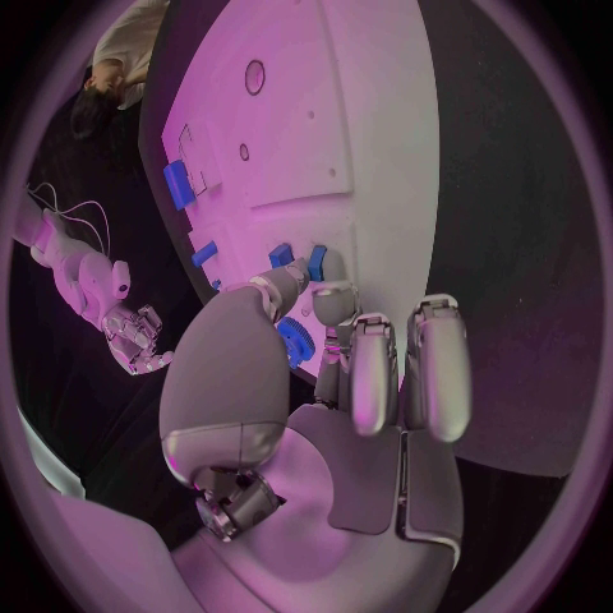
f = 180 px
Of the surface at x=226, y=225 and the surface at x=313, y=128, which lies nearer to the camera? surface at x=313, y=128
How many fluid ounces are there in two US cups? 16 fluid ounces
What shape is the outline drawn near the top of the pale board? An oval
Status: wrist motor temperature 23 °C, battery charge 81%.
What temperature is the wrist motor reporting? The wrist motor is at 23 °C.
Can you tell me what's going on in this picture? A robotic hand reaches toward blue parts on a pale work surface under pinkish light, with another robot hand and a person off to the left.
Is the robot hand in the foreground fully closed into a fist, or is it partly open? It looks partly open, with the thumb and fingers curled forward.
